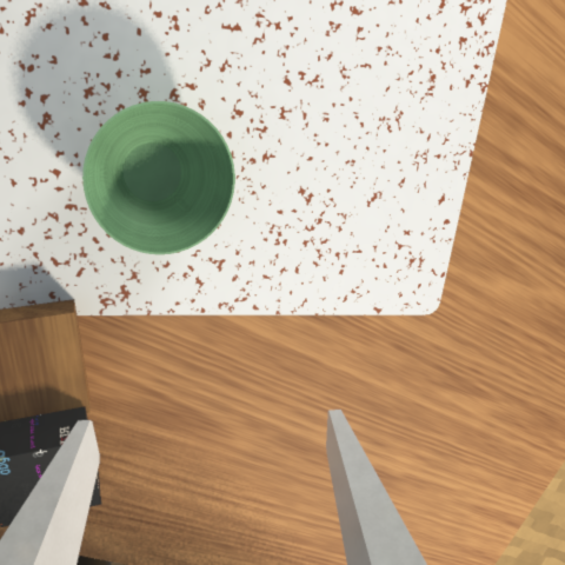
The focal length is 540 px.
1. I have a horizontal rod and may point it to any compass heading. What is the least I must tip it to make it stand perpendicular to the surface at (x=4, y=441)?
21 degrees
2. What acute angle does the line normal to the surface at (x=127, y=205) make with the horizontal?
40 degrees
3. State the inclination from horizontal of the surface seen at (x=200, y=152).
55 degrees
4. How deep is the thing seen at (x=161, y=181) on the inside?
57 mm
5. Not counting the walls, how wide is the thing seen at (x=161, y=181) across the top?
114 mm
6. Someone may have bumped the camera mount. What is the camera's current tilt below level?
63 degrees
